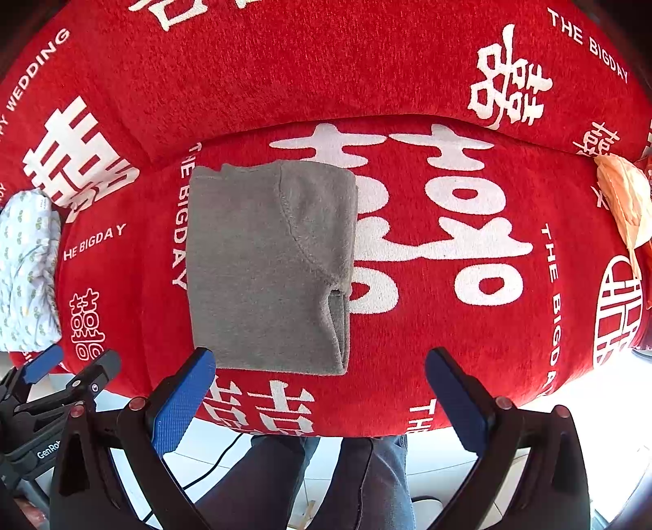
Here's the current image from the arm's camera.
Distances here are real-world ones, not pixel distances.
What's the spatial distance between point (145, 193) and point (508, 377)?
My estimate is 72.9 cm.

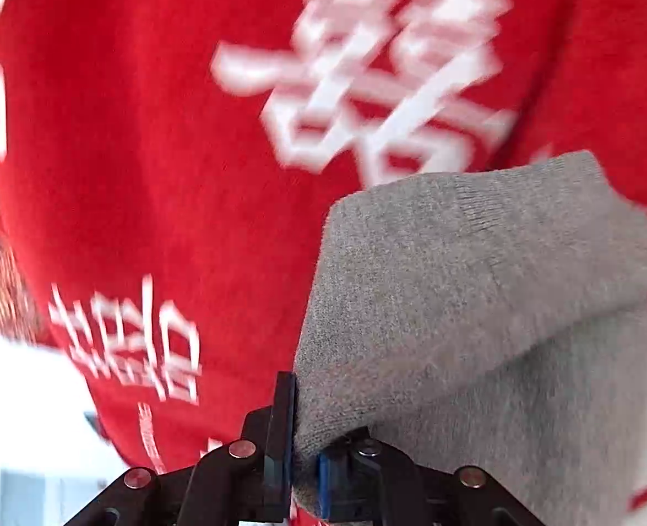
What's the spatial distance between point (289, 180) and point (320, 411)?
My estimate is 21.1 cm.

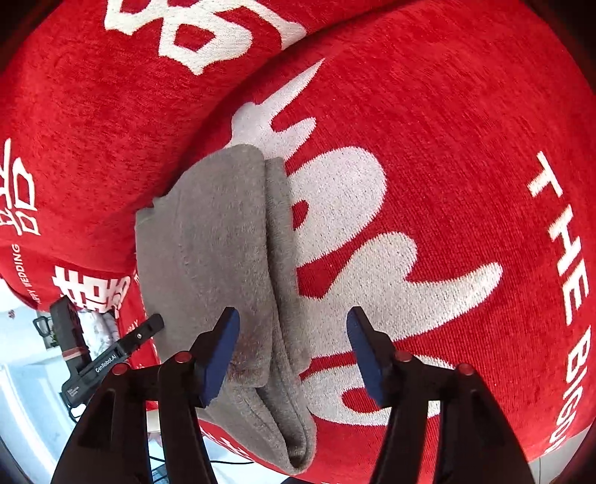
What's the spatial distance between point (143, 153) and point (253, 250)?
My estimate is 16.8 cm.

